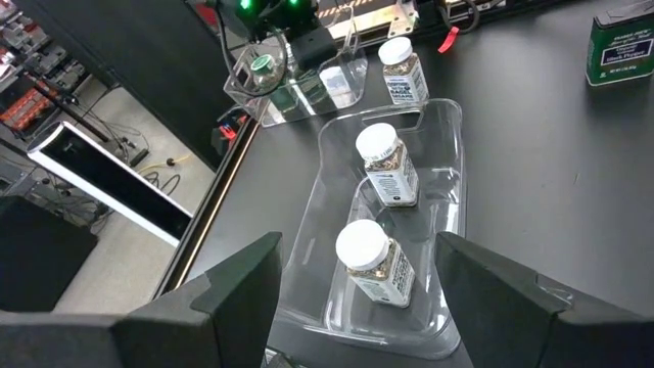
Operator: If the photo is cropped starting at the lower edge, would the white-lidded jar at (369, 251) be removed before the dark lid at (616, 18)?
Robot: Yes
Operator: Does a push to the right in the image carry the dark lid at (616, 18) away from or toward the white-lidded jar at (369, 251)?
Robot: Away from
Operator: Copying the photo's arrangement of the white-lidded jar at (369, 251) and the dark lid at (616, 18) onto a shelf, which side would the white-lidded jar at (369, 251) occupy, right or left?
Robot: Left
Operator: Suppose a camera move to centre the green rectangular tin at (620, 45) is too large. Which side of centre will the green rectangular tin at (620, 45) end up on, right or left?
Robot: Left
